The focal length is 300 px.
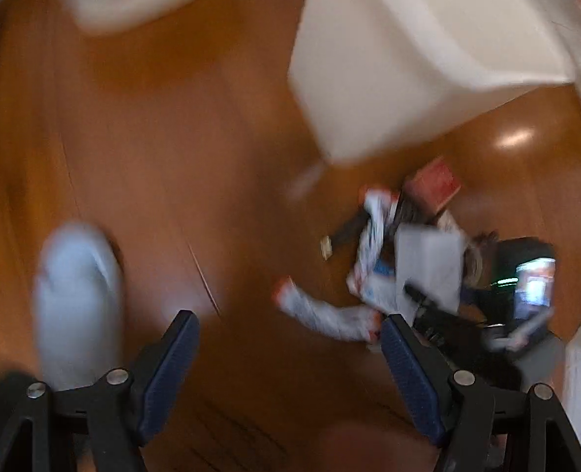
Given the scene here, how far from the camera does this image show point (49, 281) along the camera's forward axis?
0.932ft

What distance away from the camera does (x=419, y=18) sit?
0.130 meters

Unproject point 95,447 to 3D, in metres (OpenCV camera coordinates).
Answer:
(-0.043, 0.047, 0.044)

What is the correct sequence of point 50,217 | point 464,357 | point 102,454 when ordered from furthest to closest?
point 50,217, point 464,357, point 102,454

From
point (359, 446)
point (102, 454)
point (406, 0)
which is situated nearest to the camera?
point (102, 454)

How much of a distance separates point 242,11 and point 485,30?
0.358 meters

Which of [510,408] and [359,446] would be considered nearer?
[510,408]

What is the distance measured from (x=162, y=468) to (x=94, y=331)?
0.240m

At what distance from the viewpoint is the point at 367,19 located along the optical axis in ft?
0.554

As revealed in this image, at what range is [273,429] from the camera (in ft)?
1.159

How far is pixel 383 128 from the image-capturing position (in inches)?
9.57

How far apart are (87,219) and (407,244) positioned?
38.9cm

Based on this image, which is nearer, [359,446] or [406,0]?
[406,0]

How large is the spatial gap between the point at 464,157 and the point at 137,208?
1.632 ft

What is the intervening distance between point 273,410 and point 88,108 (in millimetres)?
490

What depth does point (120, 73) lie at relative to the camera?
342mm

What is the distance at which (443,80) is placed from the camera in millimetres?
143

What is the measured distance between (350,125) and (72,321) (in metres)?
0.361

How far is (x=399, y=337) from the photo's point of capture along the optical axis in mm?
94

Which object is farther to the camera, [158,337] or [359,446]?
[359,446]

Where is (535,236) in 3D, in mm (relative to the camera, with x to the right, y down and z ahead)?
(494, -1, 462)

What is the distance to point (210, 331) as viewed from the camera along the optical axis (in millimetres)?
348

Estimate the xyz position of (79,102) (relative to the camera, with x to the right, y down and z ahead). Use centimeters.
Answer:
(-30.3, -19.4, 32.9)
